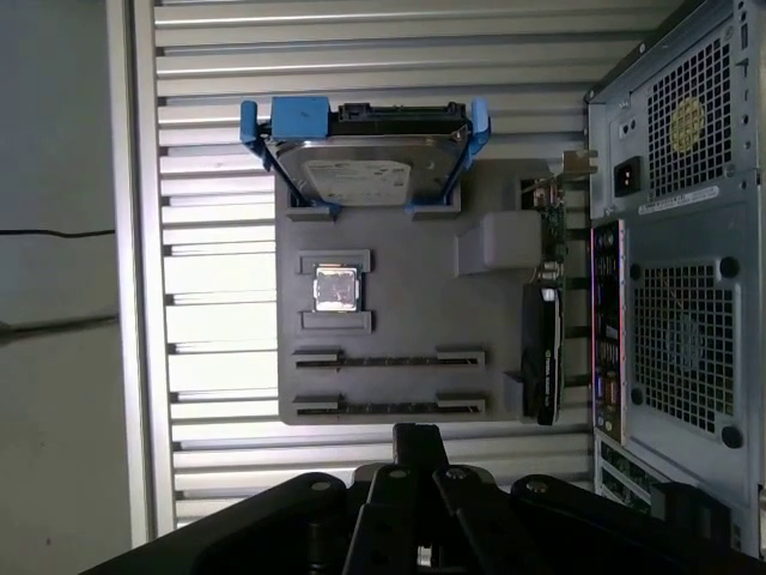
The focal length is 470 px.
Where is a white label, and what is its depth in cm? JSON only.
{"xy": [357, 182], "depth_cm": 29.2}
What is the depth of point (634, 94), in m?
0.325
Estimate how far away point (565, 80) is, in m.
0.375
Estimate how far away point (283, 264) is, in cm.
36.6
